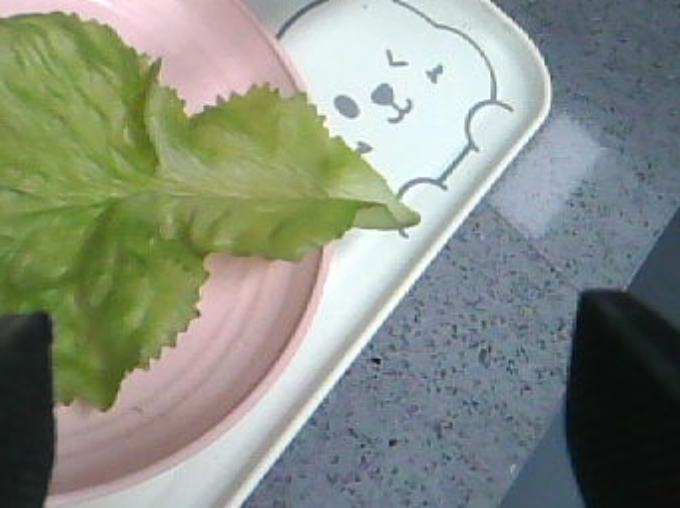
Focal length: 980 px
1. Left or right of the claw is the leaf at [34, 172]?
left
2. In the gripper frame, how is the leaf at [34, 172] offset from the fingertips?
left 7.6 centimeters; down 4.8 centimeters; forward 16.1 centimeters
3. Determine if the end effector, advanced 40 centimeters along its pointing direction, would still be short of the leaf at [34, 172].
no
